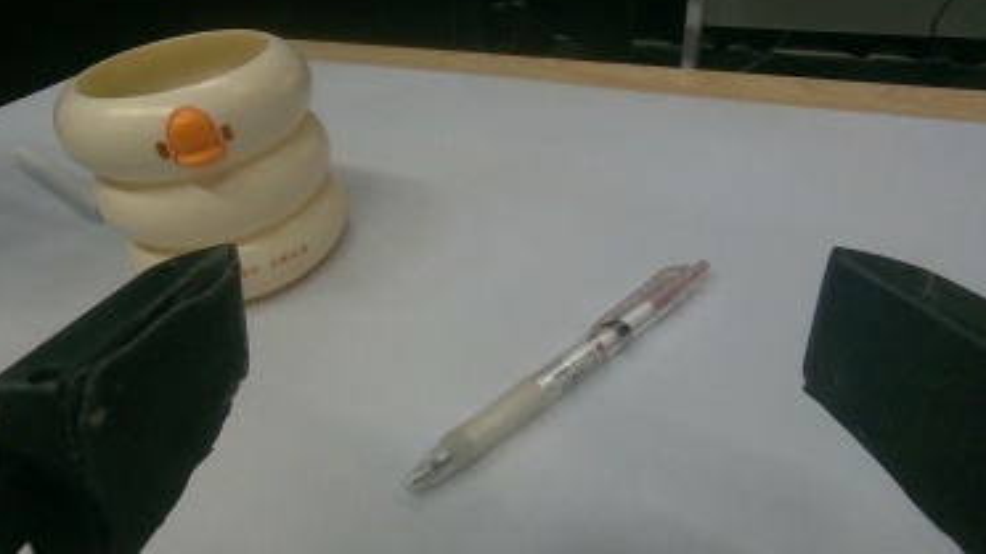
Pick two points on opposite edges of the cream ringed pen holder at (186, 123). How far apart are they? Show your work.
Actual size ~ 9.7 cm
Opposite edges: (97, 199), (327, 136)
Size in the image = sqrt((327 - 97)**2 + (199 - 136)**2) = 238 px
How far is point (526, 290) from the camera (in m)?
0.249
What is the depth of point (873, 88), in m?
0.408
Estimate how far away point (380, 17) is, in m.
1.547
